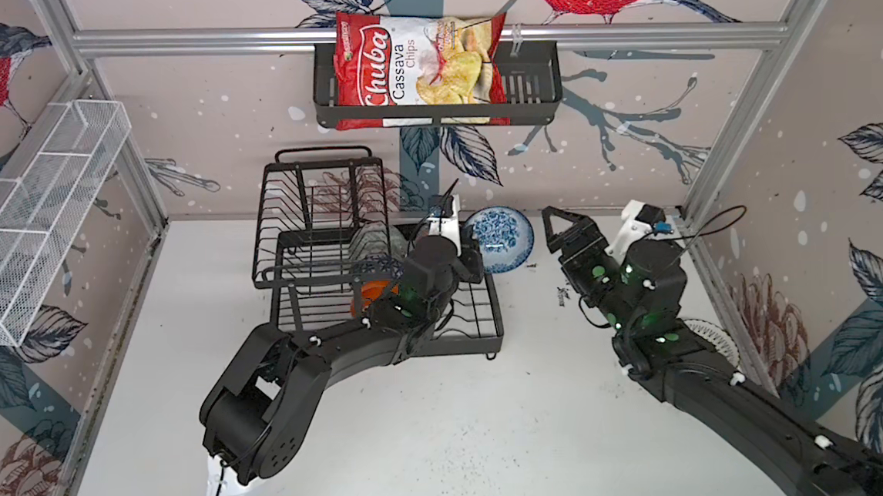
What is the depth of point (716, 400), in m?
0.553
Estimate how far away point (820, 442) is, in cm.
47.2
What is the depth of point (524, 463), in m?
0.891
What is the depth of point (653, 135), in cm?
115.6
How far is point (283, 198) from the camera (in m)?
0.935
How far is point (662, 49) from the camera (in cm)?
101.4
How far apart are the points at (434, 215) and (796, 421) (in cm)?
47.1
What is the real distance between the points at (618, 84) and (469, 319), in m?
0.528
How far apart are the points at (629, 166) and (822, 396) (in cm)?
55.3
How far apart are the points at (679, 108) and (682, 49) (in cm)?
13.2
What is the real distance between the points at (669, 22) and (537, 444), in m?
0.754
